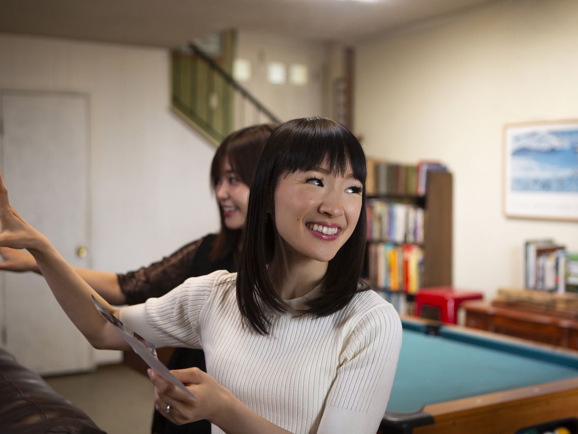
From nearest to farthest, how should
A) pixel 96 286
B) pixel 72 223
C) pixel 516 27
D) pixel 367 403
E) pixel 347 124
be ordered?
1. pixel 367 403
2. pixel 96 286
3. pixel 516 27
4. pixel 72 223
5. pixel 347 124

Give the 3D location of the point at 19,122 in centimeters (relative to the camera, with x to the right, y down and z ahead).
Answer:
(-210, -74, 494)

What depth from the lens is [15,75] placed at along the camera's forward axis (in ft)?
16.2

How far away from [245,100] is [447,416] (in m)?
4.97

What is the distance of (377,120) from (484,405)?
4180mm

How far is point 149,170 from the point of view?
17.8 feet

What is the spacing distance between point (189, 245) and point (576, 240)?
312cm

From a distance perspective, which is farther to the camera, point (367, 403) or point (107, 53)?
point (107, 53)

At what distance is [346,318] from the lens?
3.71 ft

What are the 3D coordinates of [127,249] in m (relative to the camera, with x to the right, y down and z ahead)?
(-1.37, 0.28, 5.36)

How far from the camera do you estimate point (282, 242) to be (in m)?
1.26

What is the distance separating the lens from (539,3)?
4.05 meters

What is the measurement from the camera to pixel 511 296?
4.12 metres

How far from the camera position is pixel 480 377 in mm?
2359

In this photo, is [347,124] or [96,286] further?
[347,124]

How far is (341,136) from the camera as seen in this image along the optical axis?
116 centimetres

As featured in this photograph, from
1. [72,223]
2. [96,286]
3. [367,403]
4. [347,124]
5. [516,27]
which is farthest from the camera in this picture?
[347,124]

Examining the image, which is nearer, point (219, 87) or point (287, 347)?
point (287, 347)

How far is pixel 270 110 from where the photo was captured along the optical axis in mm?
6544

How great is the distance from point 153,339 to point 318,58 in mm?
5781

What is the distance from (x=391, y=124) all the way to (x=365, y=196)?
14.9ft

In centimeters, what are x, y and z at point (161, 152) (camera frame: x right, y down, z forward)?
(-110, -55, 546)

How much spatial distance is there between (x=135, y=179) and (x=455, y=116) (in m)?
2.69
